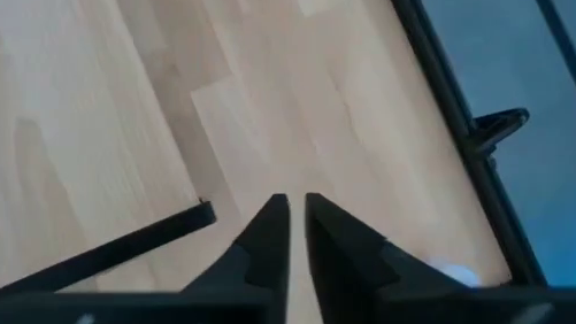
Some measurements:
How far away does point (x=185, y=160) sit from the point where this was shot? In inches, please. The depth of point (x=185, y=160) is 13.5 in.
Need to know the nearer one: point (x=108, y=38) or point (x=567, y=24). Comparing point (x=108, y=38) with point (x=567, y=24), the nearer to the camera is point (x=108, y=38).
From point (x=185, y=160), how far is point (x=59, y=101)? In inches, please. The straight-line distance between point (x=185, y=160) and point (x=59, y=101) is 4.6 in.
